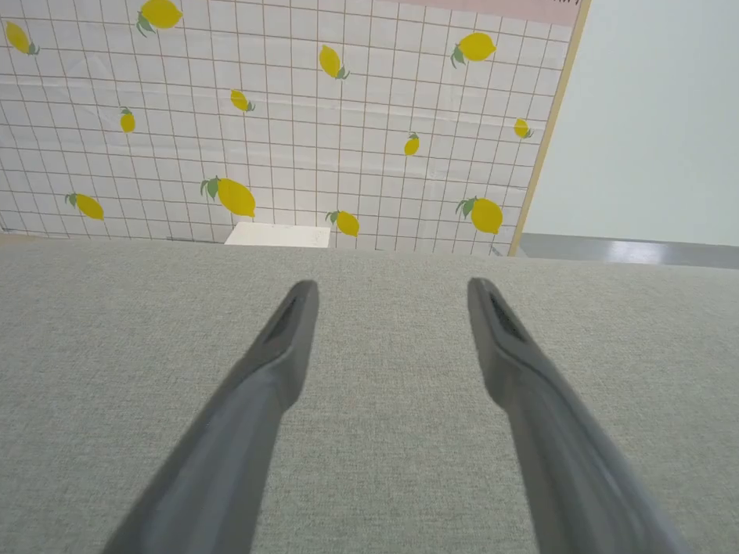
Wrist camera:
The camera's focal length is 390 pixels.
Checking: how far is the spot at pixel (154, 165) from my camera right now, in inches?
32.7 inches

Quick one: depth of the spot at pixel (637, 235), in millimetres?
1175 millimetres

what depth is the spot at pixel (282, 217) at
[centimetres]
90.9 centimetres

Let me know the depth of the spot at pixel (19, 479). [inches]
7.1 inches

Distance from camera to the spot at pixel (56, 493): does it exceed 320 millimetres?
Nope

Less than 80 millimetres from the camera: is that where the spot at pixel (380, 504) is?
Nope

